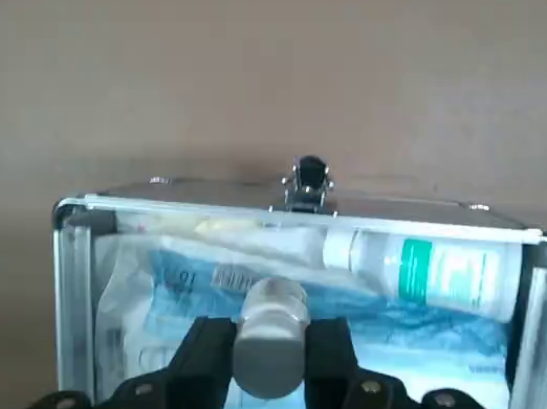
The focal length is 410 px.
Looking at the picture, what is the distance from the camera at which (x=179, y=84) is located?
1.026 ft

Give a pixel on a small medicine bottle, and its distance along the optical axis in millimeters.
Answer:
(269,321), 130 millimeters

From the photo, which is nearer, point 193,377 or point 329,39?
point 193,377

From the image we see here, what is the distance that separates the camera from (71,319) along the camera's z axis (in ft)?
0.724

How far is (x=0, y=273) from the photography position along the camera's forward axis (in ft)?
1.173

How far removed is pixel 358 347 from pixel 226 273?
0.083 metres

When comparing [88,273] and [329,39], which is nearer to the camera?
[88,273]

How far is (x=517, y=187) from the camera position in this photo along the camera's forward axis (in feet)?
0.931

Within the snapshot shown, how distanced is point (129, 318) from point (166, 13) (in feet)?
0.727

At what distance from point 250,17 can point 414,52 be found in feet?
0.397

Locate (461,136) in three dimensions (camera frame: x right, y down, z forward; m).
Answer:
(0.136, -0.049, 0.286)

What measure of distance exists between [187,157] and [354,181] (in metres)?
0.130

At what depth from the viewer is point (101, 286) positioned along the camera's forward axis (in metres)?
0.227

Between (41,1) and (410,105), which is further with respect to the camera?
(41,1)

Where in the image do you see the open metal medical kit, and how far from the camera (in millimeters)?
[70,270], 216 millimeters

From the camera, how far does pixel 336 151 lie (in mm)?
301

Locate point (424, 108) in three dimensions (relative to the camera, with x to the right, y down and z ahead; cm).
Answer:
(10.9, -7.0, 28.7)

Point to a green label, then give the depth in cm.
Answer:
(430, 270), 19.8 cm

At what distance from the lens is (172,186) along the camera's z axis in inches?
10.85

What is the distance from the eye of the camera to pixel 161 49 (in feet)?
1.023
